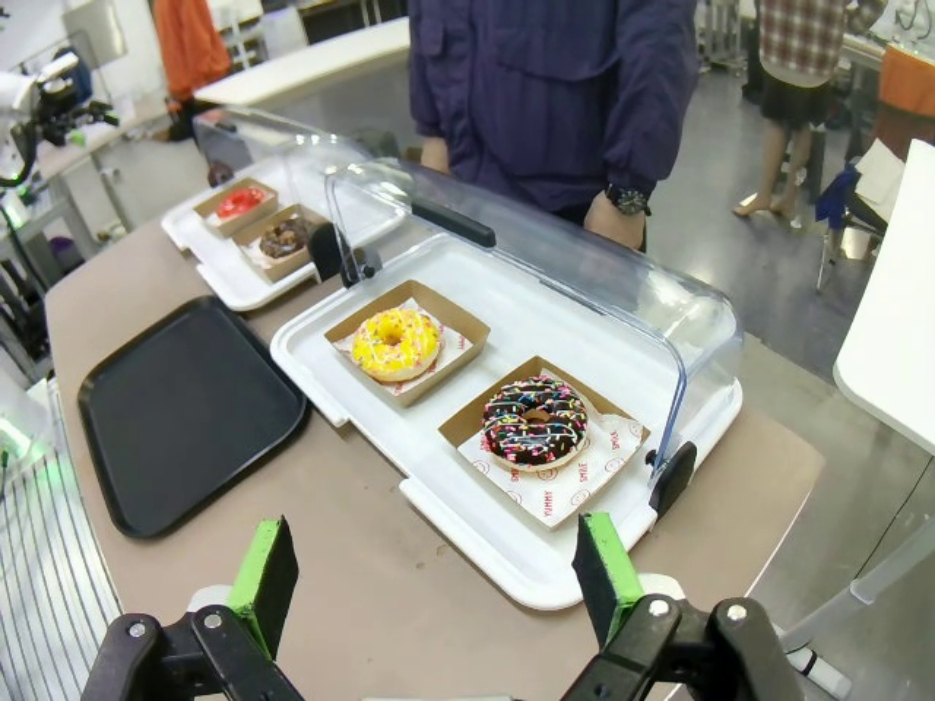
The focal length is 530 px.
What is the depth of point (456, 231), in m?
0.399
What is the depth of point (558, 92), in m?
0.667
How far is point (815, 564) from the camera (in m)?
1.097
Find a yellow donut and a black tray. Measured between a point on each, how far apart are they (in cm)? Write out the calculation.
Yellow donut: pixel (398, 342), depth ≈ 56.5 cm
Black tray: pixel (190, 405), depth ≈ 57.4 cm
Offset across the image ≈ 26.8 cm
Depth offset = 57.4 - 56.5 = 0.9 cm
Straight-line distance = √(offset across the image² + depth offset²) = √(26.8² + 0.9²) = 26.8 cm
